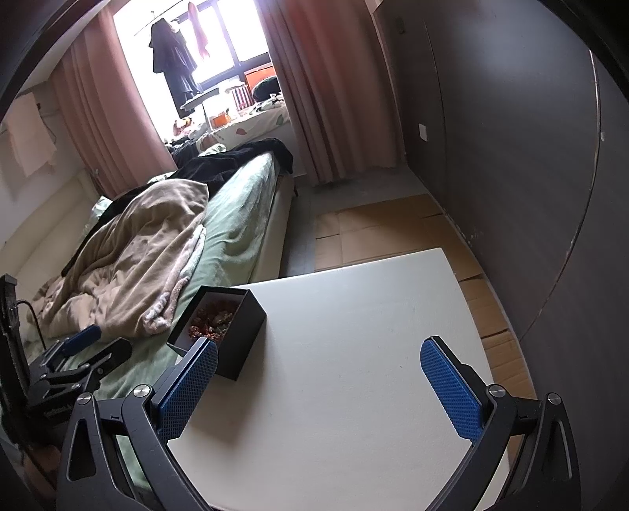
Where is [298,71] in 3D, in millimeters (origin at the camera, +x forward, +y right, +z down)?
(1067, -113, -1171)

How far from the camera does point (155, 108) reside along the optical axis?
4.637ft

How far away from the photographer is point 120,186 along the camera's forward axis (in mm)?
1559

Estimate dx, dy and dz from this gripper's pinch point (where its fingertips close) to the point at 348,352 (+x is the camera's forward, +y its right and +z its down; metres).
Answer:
(0.150, 0.036, 0.062)

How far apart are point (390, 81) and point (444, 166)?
2.371 feet

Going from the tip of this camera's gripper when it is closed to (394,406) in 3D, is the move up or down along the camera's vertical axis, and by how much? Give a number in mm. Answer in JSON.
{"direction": "down", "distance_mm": 105}

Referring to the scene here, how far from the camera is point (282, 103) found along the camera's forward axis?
4.372ft

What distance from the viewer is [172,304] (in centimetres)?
43.1

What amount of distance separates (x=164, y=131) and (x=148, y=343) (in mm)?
2415

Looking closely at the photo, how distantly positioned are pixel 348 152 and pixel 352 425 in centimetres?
159.1

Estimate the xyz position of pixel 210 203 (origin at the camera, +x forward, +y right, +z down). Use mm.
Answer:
(816, -399, -248)

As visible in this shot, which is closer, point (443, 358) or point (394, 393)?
point (443, 358)

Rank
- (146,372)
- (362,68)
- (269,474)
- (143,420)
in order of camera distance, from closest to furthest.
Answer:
(143,420) < (269,474) < (146,372) < (362,68)

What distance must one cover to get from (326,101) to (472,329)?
149.4cm

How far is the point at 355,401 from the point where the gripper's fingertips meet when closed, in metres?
0.153

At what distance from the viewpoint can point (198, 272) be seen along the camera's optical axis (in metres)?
0.521

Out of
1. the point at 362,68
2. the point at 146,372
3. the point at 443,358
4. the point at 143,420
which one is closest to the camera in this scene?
the point at 143,420

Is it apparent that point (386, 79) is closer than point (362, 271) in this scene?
No

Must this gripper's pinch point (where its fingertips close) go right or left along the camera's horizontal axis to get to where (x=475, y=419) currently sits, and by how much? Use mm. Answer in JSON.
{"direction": "right", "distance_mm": 50}

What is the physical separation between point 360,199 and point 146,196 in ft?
3.772

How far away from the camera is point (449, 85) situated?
0.599 meters

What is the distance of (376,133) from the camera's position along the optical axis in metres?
1.361

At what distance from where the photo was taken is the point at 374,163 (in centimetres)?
153.5

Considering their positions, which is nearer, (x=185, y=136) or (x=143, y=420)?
(x=143, y=420)

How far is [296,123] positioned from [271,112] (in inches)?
9.85

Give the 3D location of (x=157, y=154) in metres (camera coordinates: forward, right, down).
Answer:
(1.412, -1.235, -0.897)

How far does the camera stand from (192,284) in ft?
1.608
